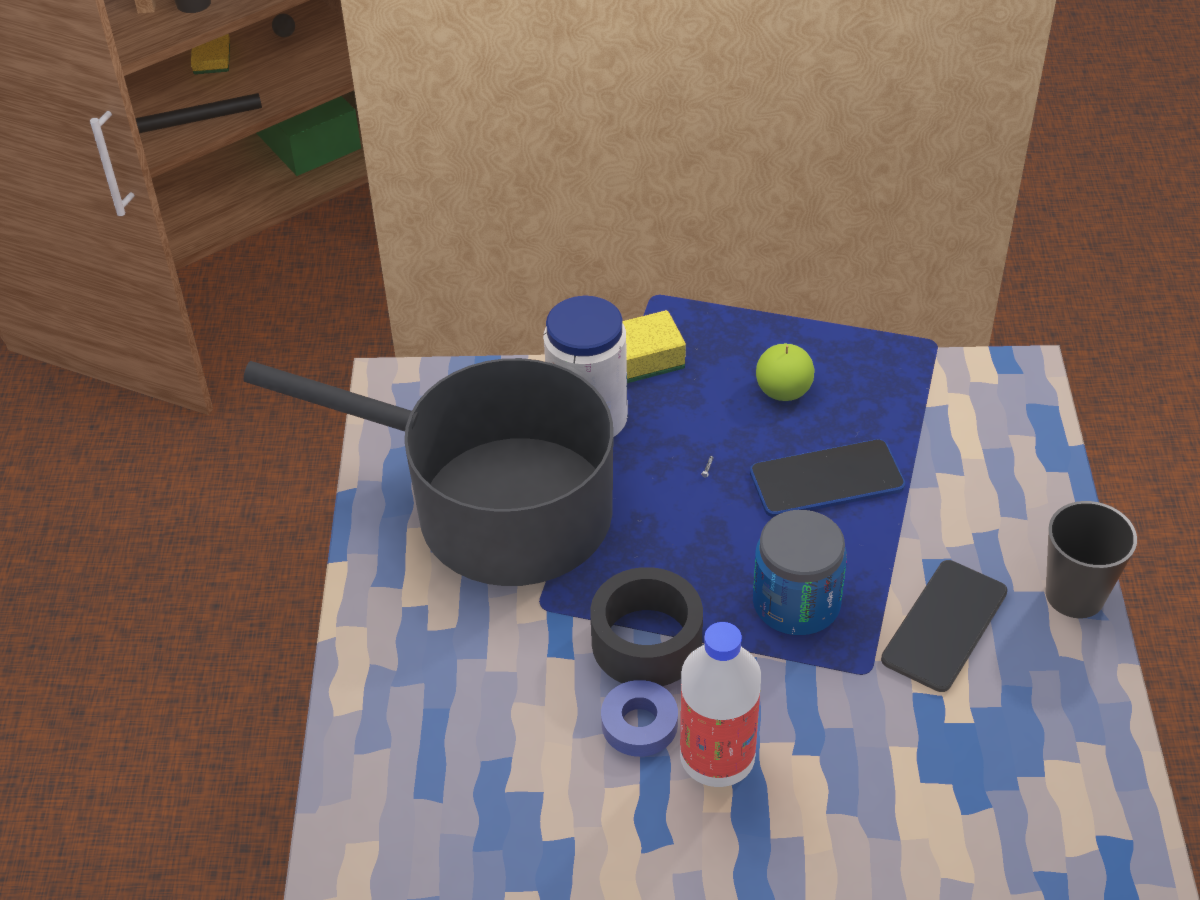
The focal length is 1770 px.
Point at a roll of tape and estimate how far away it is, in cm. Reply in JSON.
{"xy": [639, 736], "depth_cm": 156.8}
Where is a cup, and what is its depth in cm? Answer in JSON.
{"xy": [1088, 544], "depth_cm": 167.4}
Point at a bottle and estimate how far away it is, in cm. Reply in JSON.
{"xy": [719, 708], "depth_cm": 146.4}
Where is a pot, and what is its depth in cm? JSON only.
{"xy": [496, 462], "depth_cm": 181.2}
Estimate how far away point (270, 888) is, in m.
2.188
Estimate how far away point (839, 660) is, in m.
1.640
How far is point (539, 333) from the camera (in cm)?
232.0
